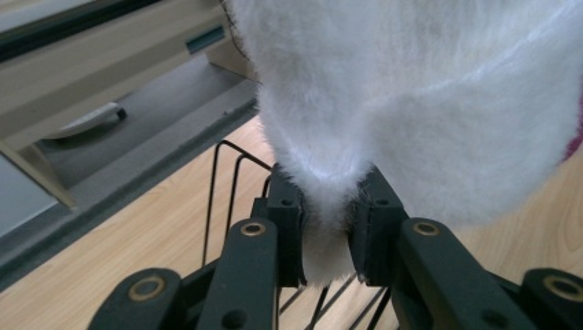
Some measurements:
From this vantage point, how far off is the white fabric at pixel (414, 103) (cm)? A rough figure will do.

Roughly 10 cm.

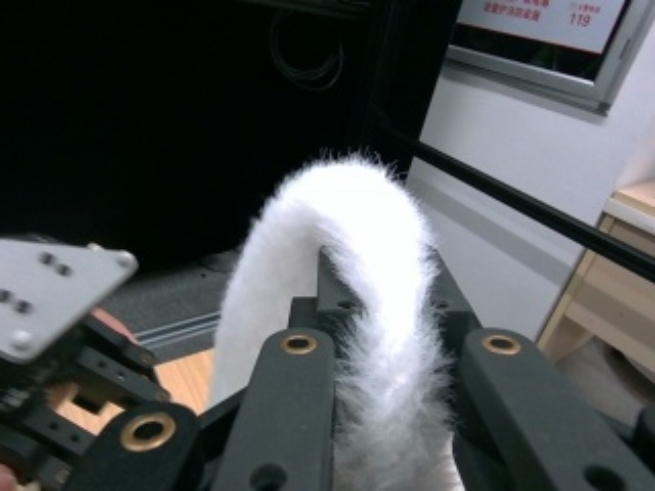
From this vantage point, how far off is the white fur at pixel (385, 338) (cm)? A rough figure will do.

Roughly 8 cm.

